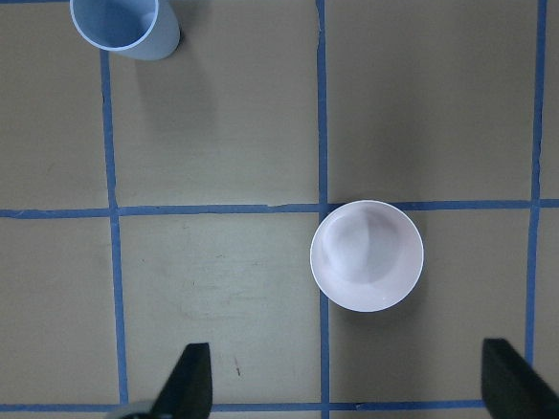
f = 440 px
distance, fingertips to the cup @ (120, 11) = 439 millimeters
